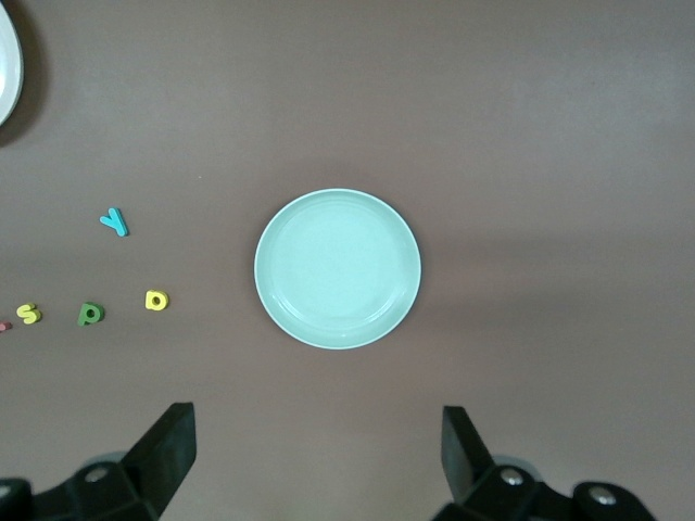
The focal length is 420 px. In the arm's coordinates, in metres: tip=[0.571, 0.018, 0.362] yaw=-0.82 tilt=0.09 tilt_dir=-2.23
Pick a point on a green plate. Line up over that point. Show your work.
Green plate: at (337, 254)
Spot straight below the gripper: (333, 250)
Gap right in the image: about 0.004 m
Gap up in the image: about -0.006 m
Image right, in the arm's axes = (cos(yaw), sin(yaw)) = (cos(-0.82), sin(-0.82)) = (0.682, -0.731)
Image up, in the arm's axes = (-sin(yaw), cos(yaw)) = (0.731, 0.682)
Move = gap right * image right + gap up * image up = 0.004 * (0.682, -0.731) + (-0.006) * (0.731, 0.682) = (-0.002, -0.007) m
Target = tip + move = (0.571, 0.018) + (-0.002, -0.007) = (0.569, 0.011) m
Length of the move = sqrt((-0.002)^2 + (-0.007)^2) = 0.007 m
Already lined up (within 0.02 m)? 0.007 < 0.02, so yes
